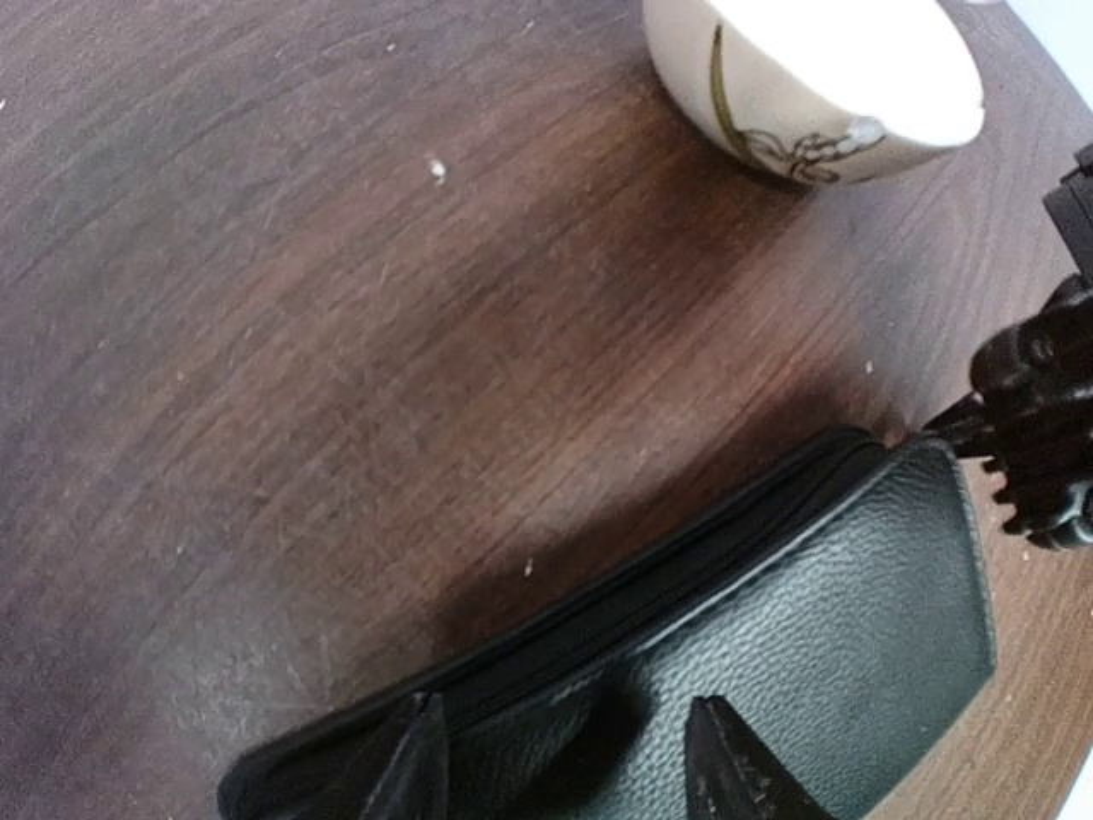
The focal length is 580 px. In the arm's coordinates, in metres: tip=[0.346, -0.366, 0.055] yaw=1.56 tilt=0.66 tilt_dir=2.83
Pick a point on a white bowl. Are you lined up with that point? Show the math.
White bowl: pixel (813, 89)
Going straight down, the gripper lands at: (553, 708)
Offset right in the image ≈ 0.053 m
Offset up in the image ≈ 0.133 m
Image right, in the arm's axes = (cos(yaw), sin(yaw)) = (cos(1.56), sin(1.56)) = (0.011, 1.000)
Image up, in the arm's axes = (-sin(yaw), cos(yaw)) = (-1.000, 0.011)
Move = offset right × image right + offset up × image up = 0.053 × (0.011, 1.000) + 0.133 × (-1.000, 0.011) = (-0.132, 0.054) m
New position = tip + move = (0.346, -0.366) + (-0.132, 0.054) = (0.214, -0.312) m
Length of the move = √((-0.132)² + 0.054²) = 0.143 m
Lined up (within 0.02 m)? 0.143 ≥ 0.02, so no
